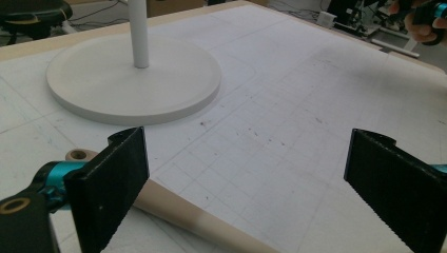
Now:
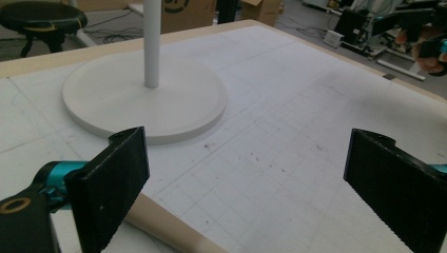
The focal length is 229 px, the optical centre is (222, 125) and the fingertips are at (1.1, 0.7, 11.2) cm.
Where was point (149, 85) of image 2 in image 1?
[138, 66]
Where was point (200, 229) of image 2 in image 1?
[201, 205]
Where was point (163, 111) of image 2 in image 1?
[155, 90]
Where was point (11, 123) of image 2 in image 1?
out of view
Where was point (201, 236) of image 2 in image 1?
[202, 212]
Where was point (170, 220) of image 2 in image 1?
[168, 197]
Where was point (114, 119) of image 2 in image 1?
[104, 101]
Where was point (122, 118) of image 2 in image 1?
[113, 100]
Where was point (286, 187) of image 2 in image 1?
[287, 160]
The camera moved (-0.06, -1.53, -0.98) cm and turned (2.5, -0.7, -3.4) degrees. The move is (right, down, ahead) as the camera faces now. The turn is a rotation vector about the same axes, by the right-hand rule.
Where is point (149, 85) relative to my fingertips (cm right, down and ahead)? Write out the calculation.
Same point in image 1: (138, 66)
Lens distortion: small
Corrected for the turn = (138, 66) rotated by (-2.5, 0.7, 3.4) degrees = (145, 72)
Parallax in y = 72 - 85 = -13 px
Pixels from centre = 72 - 125 = -53 px
Depth = (focal length * move down - pixels from centre * move ahead) / parallax = (229 * (-1.53) - (-53) * (-0.98)) / (-13) = (-350.37 - 51.94) / (-13) = -402.31 / (-13) = 30.9 cm
Right of the camera = (x - centre x) * depth / focal length = (149 - 222) * 30.9 / 229 = -9.9 cm
Down from the camera = (y - centre y) * depth / focal length = (85 - 125) * 30.9 / 229 = -5.4 cm
Offset = (right, down, depth) - fingertips = (-9.9, -5.4, 30.9) - (1.1, 0.7, 11.2) = (-11.0, -6.1, 19.7) cm
Between the fingers? no
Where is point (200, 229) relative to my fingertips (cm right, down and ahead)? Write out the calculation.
Same point in image 1: (201, 205)
Lens distortion: small
Corrected for the turn = (201, 205) rotated by (-2.5, 0.7, 3.4) degrees = (198, 215)
Parallax in y = 215 - 229 = -14 px
Pixels from centre = 215 - 125 = 90 px
Depth = (focal length * move down - pixels from centre * move ahead) / parallax = (229 * (-1.53) - 90 * (-0.98)) / (-14) = (-350.37 - (-88.2)) / (-14) = -262.17 / (-14) = 18.7 cm
Right of the camera = (x - centre x) * depth / focal length = (200 - 222) * 18.7 / 229 = -1.8 cm
Down from the camera = (y - centre y) * depth / focal length = (229 - 125) * 18.7 / 229 = 8.5 cm
Offset = (right, down, depth) - fingertips = (-1.8, 8.5, 18.7) - (1.1, 0.7, 11.2) = (-2.9, 7.8, 7.5) cm
Between the fingers? no
